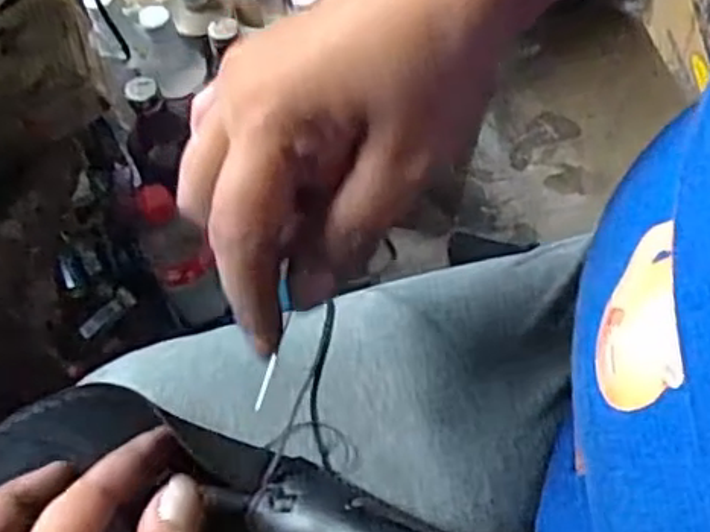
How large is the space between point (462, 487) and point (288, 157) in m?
0.142

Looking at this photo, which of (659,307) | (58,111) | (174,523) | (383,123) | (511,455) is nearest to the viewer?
(659,307)

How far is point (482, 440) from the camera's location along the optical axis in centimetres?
31.1

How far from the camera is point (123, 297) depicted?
30.84 inches

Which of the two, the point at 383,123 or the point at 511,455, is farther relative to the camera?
the point at 511,455

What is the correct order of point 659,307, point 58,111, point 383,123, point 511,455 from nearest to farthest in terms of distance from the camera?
1. point 659,307
2. point 383,123
3. point 511,455
4. point 58,111

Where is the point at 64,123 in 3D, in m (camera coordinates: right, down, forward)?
(-0.200, -0.098, 0.600)

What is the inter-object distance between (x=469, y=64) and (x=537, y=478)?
15.3 cm

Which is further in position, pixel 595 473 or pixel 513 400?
pixel 513 400

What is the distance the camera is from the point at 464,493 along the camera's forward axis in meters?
0.307

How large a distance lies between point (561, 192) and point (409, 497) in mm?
645

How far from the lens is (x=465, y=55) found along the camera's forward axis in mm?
250

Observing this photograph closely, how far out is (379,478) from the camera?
30.9cm

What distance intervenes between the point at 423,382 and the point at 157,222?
0.469 meters

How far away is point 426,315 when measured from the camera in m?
0.337

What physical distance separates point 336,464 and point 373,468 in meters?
0.014

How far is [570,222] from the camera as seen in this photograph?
0.867 meters

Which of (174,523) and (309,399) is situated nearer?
(174,523)

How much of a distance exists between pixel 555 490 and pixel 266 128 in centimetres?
15.6

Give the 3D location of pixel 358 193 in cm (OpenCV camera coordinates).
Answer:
(0.1, -2.1, 24.9)

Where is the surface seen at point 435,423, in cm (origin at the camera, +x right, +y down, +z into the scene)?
(3.0, 5.9, 31.3)

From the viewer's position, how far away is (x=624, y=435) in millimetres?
221

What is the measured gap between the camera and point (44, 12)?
1.975 ft
